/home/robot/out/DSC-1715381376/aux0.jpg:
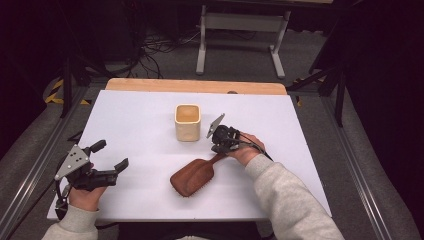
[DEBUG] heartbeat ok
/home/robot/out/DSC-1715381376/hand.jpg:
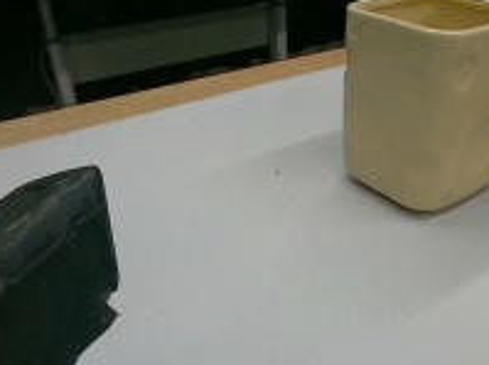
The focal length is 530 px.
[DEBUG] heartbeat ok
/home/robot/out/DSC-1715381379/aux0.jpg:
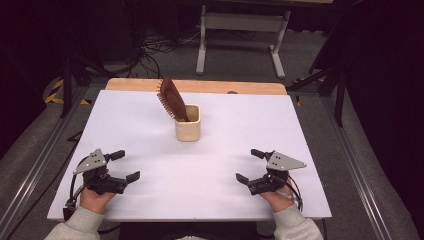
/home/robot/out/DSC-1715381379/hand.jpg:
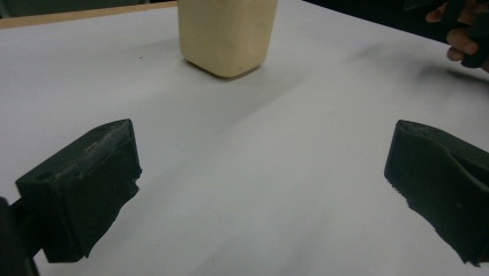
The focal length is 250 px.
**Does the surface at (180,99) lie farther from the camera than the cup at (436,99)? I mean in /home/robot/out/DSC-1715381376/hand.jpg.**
Yes

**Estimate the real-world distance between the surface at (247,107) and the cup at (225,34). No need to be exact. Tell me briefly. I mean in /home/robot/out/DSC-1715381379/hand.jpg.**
About 7 cm, straight-line.

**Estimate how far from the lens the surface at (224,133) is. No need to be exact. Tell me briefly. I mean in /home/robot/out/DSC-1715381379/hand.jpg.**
I'd estimate 20 cm.

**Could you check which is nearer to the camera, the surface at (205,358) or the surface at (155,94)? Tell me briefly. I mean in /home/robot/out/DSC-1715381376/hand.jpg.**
The nearer one is the surface at (205,358).

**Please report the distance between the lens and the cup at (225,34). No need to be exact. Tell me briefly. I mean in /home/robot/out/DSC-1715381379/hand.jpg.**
Around 23 cm.

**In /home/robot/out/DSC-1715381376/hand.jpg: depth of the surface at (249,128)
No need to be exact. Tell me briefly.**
I'd say 42 cm.

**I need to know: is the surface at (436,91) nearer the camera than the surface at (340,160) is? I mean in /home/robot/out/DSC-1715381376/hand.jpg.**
Yes

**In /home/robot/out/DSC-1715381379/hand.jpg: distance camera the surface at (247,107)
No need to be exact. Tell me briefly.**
Around 23 cm.

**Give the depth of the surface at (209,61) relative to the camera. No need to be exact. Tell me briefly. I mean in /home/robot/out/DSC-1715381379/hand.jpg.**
25 cm or so.

